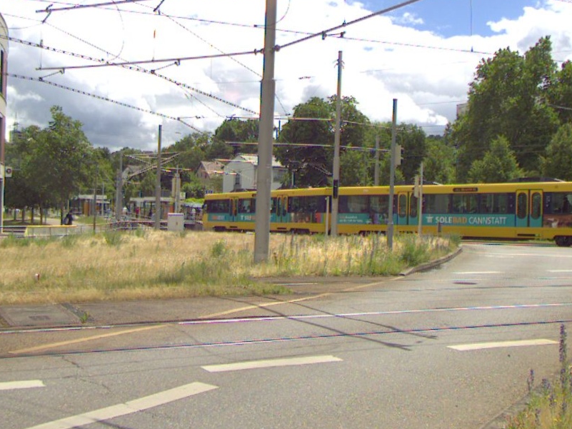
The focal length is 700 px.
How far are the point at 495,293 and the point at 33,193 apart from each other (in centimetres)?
4676

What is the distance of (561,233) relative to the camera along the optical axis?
40759mm

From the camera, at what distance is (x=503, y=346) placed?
801 cm

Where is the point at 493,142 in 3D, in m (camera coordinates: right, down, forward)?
(19.11, -6.52, 69.05)

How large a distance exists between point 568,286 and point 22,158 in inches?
1454

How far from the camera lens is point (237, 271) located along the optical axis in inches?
568

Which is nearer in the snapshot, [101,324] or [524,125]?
[101,324]

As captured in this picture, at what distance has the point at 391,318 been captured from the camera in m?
9.74

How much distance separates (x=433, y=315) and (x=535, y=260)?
11.3m

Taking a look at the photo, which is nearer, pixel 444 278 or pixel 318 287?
pixel 318 287

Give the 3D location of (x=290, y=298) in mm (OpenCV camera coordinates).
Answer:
(44, 1283, 11230)

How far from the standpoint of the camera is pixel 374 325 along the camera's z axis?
30.4ft

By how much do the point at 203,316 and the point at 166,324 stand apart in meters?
0.85

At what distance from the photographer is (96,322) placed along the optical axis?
8.49m

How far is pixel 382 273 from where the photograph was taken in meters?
16.0

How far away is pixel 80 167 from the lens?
141 ft

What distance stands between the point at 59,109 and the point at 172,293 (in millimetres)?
36224

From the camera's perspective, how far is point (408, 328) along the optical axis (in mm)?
8947

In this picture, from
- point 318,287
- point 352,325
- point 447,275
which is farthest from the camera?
point 447,275

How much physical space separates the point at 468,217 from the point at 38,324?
37703 millimetres

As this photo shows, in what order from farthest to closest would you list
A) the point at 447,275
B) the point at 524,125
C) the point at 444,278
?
the point at 524,125 > the point at 447,275 > the point at 444,278

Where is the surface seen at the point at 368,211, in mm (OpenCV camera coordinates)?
(5222, -193, 47220)

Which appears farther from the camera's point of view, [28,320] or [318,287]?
[318,287]
